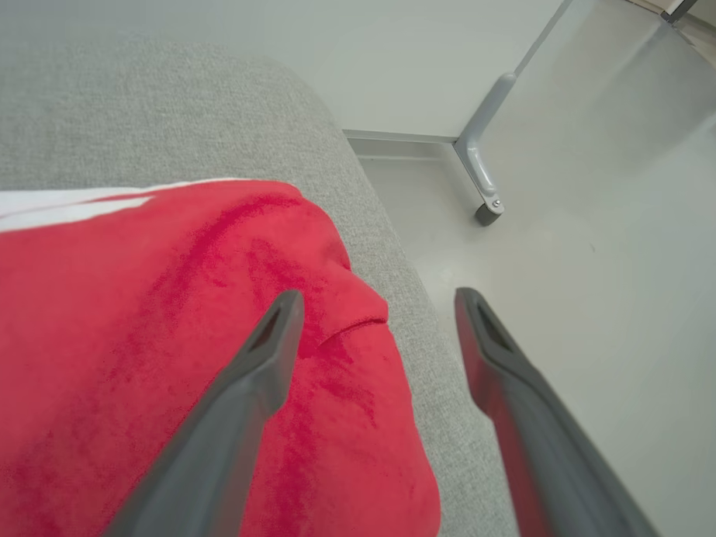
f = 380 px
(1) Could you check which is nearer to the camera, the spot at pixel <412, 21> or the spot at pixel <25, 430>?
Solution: The spot at pixel <25, 430>.
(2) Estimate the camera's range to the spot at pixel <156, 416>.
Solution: Approximately 151 mm.
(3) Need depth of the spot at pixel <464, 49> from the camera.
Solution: Approximately 695 mm.
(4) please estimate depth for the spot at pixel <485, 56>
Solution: Approximately 733 mm.
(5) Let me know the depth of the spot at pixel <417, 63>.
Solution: Approximately 682 mm.
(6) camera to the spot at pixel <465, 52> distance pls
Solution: Approximately 701 mm.
